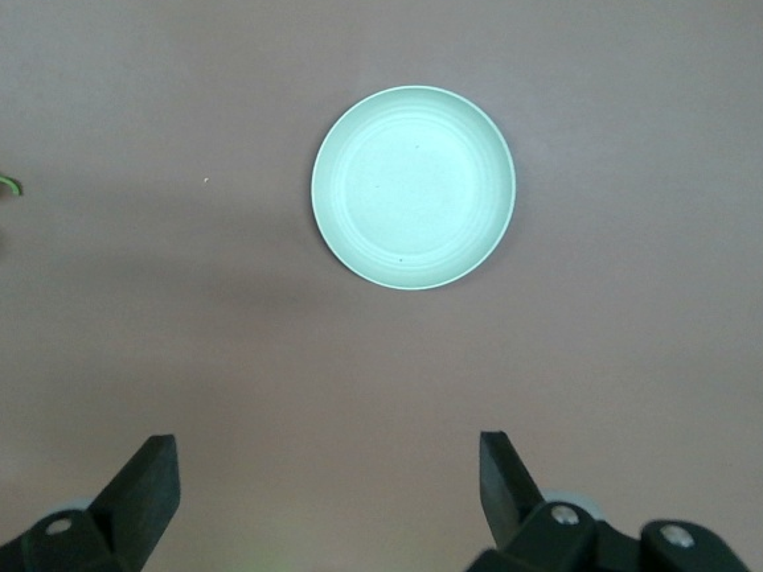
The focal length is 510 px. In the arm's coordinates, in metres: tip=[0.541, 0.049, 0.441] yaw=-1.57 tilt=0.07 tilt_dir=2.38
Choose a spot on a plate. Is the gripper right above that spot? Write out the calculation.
Plate: pixel (414, 175)
Spot straight below the gripper: (367, 247)
Offset right in the picture: about 0.055 m
Offset up in the picture: about 0.082 m
Picture right, in the arm's axes = (cos(yaw), sin(yaw)) = (cos(-1.57), sin(-1.57)) = (0.001, -1.000)
Picture up, in the arm's axes = (-sin(yaw), cos(yaw)) = (1.000, 0.001)
Move = offset right * picture right + offset up * picture up = 0.055 * (0.001, -1.000) + 0.082 * (1.000, 0.001) = (0.082, -0.055) m
Goal = tip + move = (0.541, 0.049) + (0.082, -0.055) = (0.623, -0.006) m
Length of the move = sqrt(0.082^2 + (-0.055)^2) = 0.099 m
Lined up (within 0.02 m)? 0.099 >= 0.02, so no
